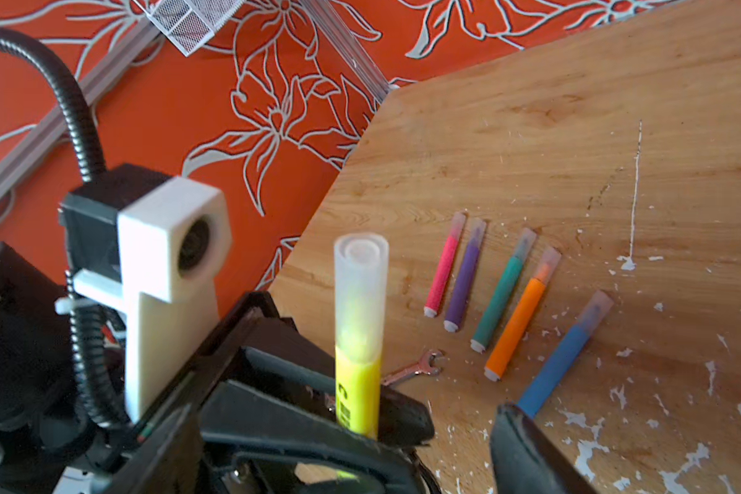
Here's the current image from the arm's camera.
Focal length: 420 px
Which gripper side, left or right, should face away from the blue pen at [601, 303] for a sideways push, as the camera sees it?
left

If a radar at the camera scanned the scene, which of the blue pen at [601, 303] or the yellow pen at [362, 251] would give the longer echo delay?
the blue pen

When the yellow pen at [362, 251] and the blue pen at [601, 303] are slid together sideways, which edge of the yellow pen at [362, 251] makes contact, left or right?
right

